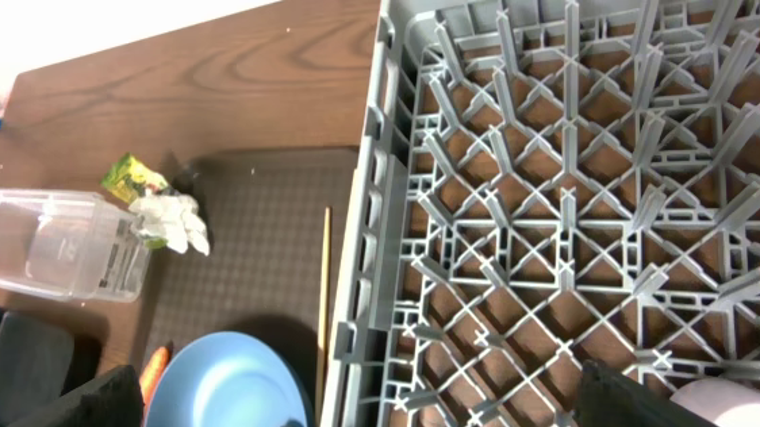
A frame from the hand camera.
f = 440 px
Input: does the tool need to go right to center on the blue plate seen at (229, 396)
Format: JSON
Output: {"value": false}
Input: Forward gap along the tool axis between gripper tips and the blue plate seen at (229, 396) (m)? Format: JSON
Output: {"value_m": 0.295}
